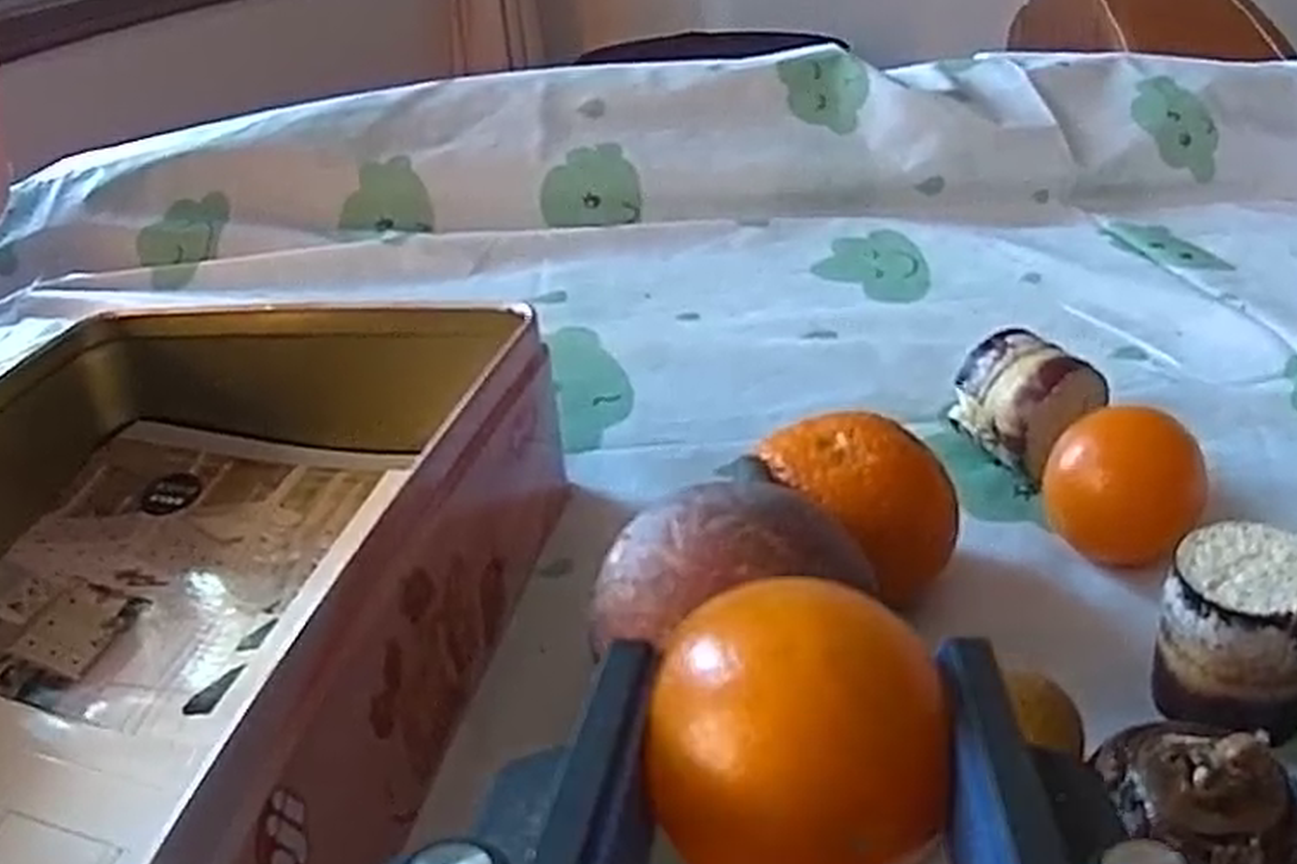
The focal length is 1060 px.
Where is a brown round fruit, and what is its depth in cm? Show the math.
Location: (699, 544)
Endpoints: (594, 586), (839, 525)
Span in the image = √((839 - 594)² + (586 - 525)²) = 252 px
Physical span ≈ 3.9 cm
Depth = focal length × physical span / span in the image = 1060 × 3.9 / 252 = 16.4 cm
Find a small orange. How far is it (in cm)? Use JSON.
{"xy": [1120, 488], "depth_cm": 21.5}
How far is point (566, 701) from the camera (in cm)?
18.9
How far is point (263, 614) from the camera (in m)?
0.207
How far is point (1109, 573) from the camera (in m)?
0.222
